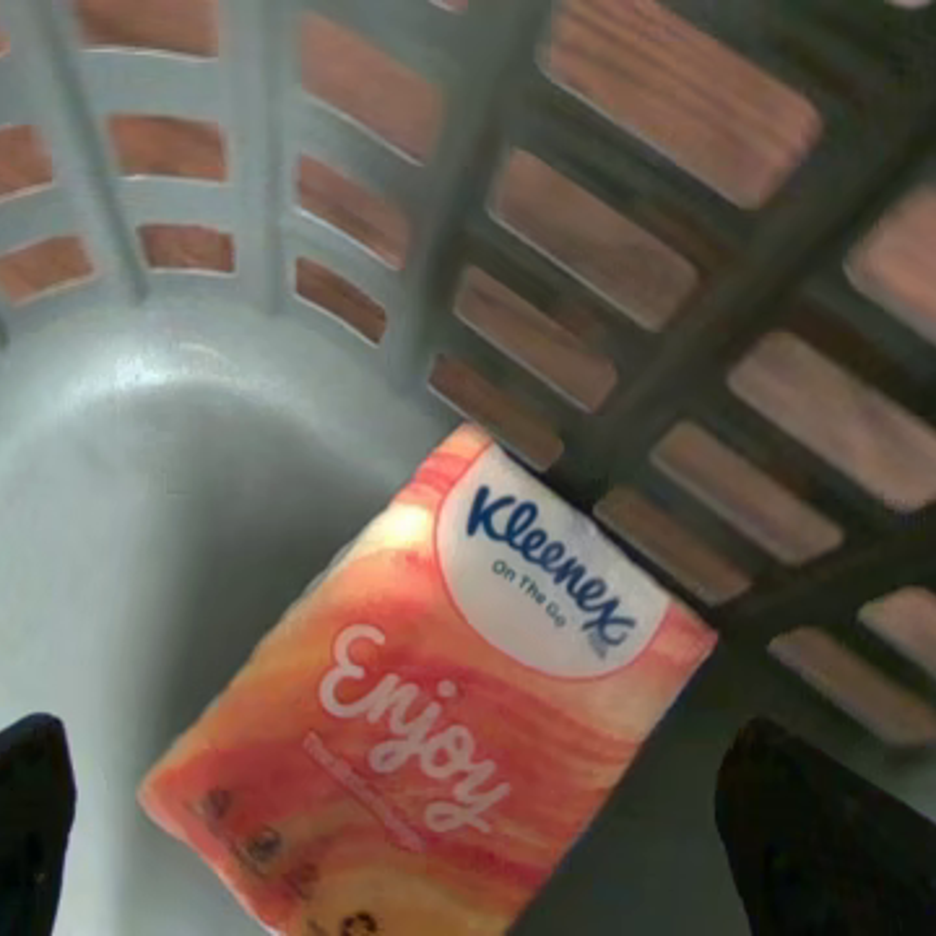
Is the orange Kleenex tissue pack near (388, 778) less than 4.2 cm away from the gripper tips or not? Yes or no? Yes
